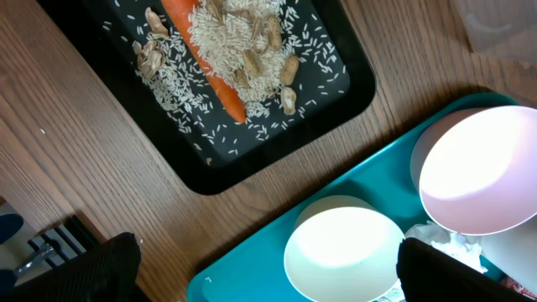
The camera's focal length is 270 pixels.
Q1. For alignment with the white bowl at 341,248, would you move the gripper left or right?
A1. Right, no doubt.

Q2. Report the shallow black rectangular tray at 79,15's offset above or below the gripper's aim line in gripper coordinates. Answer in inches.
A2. In the gripper's frame, the vertical correction needed to align with the shallow black rectangular tray at 79,15 is 3.0 in up.

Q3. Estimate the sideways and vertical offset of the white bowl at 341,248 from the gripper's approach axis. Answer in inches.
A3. The sideways and vertical offset from the gripper's axis to the white bowl at 341,248 is 3.3 in right and 6.4 in down.

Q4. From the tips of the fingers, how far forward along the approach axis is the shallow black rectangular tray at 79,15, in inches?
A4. The shallow black rectangular tray at 79,15 is 7.5 in ahead.

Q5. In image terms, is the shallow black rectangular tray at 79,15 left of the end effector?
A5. yes

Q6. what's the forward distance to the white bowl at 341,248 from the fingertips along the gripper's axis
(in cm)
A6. That'd be 15.8 cm.

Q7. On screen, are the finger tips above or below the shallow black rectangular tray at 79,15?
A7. In the 2D image, the finger tips are below the shallow black rectangular tray at 79,15.

